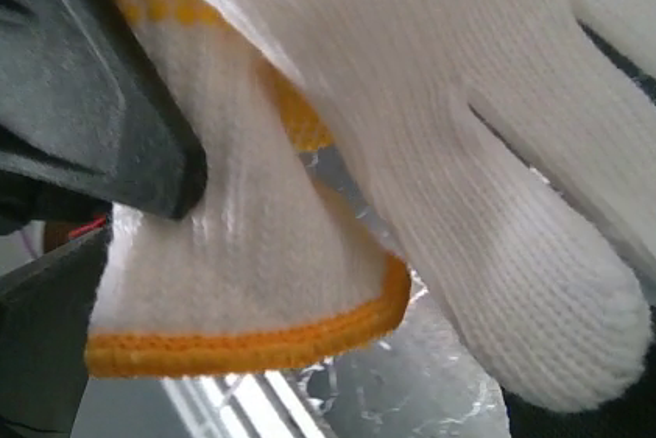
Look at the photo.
Checking: how far is the glove at (410, 3) from my camera right now?
0.087 meters.
Relative to the gripper, how far over to the left or right is the glove at (410, 3)?
That's 0.017 meters right.
